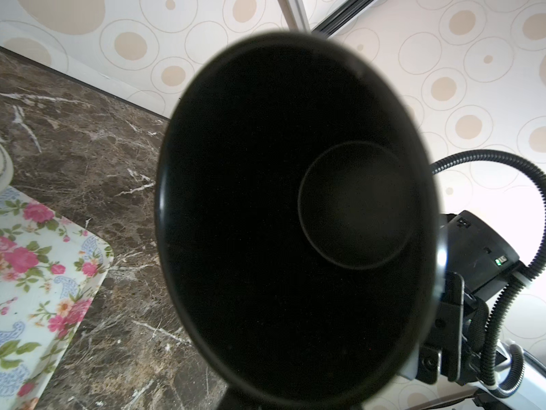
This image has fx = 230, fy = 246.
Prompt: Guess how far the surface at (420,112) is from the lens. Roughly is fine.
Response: 59 centimetres.

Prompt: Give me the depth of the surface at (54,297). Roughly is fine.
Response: 26 centimetres.

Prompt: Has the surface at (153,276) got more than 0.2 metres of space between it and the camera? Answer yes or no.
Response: Yes.

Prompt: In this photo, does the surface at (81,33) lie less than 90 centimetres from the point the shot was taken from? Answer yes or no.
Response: Yes.

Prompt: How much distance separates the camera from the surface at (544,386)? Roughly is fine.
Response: 26 centimetres.

